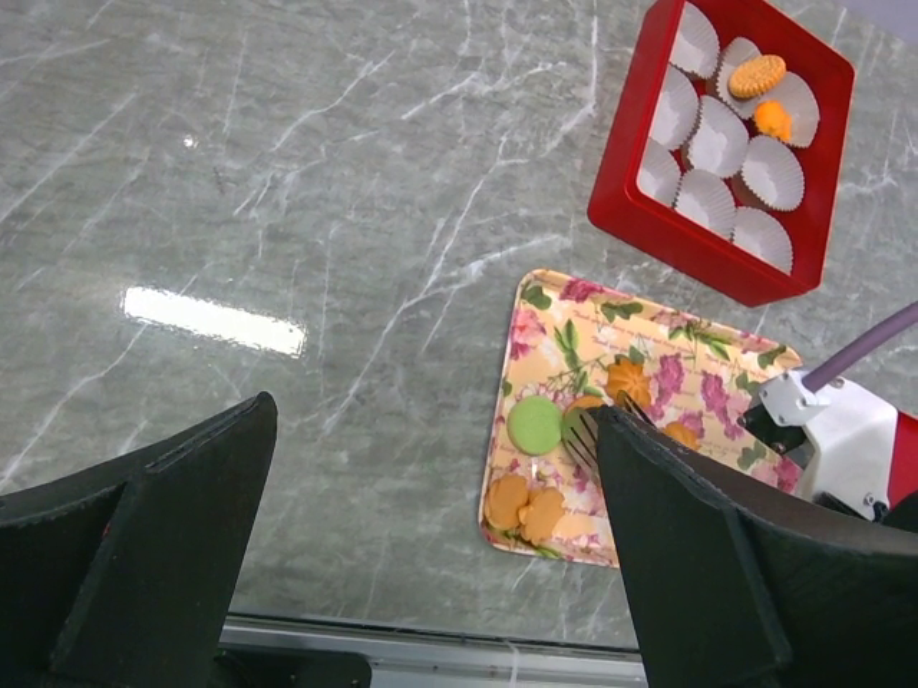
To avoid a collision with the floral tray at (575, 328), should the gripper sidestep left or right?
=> left
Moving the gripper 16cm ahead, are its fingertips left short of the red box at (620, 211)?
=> yes
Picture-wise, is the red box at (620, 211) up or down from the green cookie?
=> up
